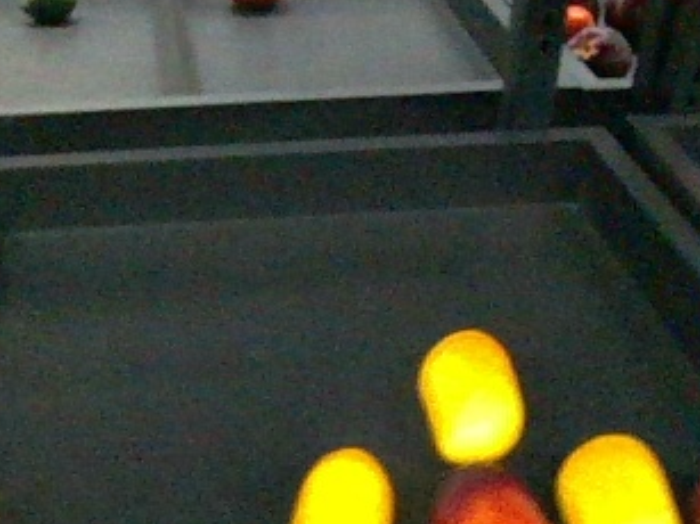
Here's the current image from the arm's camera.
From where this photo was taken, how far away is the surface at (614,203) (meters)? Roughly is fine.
0.87 meters.
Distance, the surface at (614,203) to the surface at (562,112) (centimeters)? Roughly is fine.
15 centimeters.
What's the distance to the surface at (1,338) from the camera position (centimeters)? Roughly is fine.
74 centimeters.
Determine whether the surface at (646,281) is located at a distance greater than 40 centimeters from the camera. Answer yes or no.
Yes.
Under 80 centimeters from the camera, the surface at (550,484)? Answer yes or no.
Yes.
